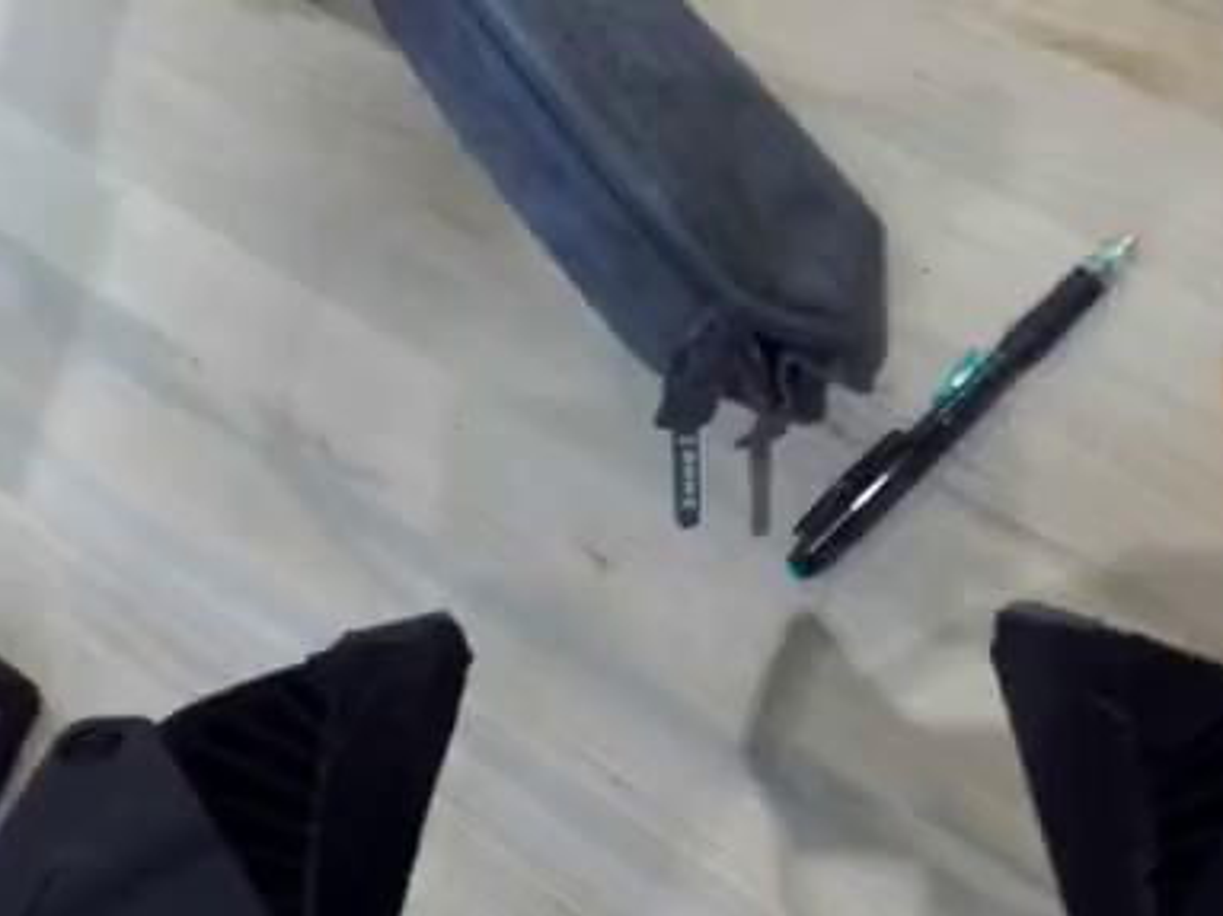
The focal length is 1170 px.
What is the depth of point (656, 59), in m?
0.322
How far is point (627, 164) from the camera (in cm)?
29.6
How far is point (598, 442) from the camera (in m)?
0.401
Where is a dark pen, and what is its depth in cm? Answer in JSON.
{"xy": [946, 406], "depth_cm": 35.9}
